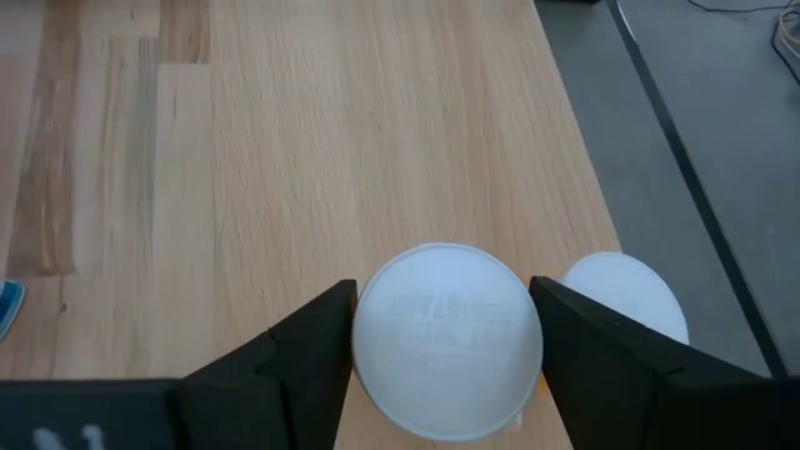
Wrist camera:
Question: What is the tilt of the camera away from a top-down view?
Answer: 25°

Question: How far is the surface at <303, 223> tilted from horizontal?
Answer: 0°

